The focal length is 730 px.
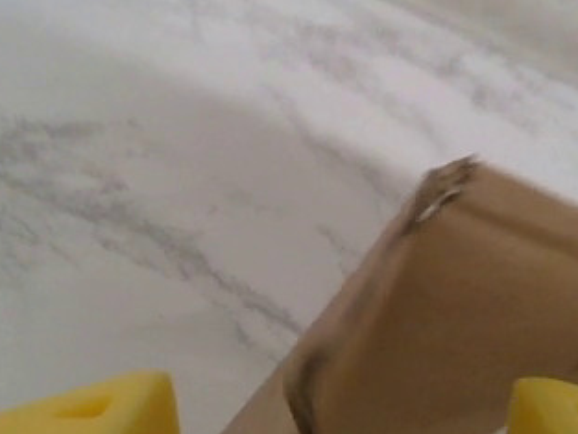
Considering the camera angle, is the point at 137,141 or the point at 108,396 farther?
the point at 137,141

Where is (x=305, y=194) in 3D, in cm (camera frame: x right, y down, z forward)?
(0.8, -1.0, 33.1)

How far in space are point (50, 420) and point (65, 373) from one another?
180 mm

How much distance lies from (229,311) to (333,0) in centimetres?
21.5

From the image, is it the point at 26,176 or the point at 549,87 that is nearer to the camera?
the point at 26,176

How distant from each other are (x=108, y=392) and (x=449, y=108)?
1.147 feet

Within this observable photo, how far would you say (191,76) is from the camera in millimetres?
342

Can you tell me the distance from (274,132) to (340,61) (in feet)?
0.241

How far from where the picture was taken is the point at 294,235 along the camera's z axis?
1.038ft

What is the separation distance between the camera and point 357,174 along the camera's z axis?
350 mm

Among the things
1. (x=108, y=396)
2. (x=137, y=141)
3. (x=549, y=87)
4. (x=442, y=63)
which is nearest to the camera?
(x=108, y=396)

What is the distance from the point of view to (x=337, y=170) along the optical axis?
34.7cm

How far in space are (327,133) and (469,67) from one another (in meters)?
0.132

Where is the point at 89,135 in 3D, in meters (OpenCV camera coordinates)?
(-0.082, -0.034, 0.303)

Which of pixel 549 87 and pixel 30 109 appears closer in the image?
pixel 30 109

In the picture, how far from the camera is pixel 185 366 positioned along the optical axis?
26.6cm

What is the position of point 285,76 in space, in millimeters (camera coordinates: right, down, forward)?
(-1, -72, 367)

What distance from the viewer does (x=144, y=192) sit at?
0.979 feet

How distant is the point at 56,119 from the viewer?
30.0 centimetres

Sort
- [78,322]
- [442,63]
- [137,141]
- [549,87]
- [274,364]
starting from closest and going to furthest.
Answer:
[78,322] → [274,364] → [137,141] → [442,63] → [549,87]

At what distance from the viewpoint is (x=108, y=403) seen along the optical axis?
8.3cm

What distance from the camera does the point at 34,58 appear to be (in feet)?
1.024

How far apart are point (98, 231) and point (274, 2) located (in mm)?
180
